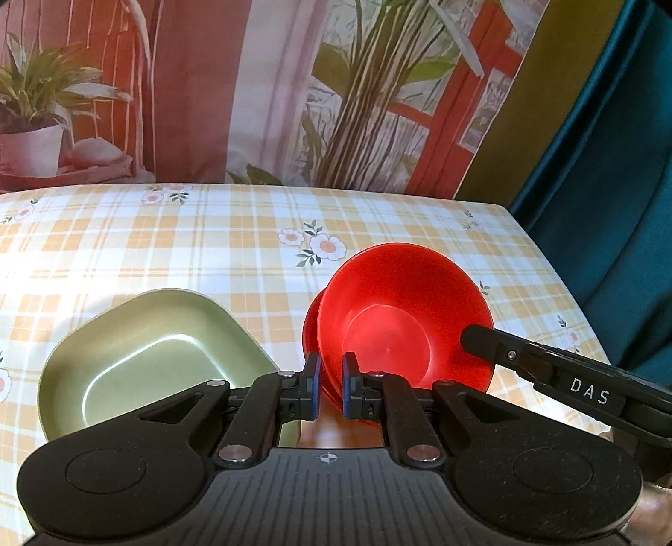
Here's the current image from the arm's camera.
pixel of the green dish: [156, 354]
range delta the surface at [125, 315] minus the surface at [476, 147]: -26.6cm
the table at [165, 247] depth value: 25.7cm
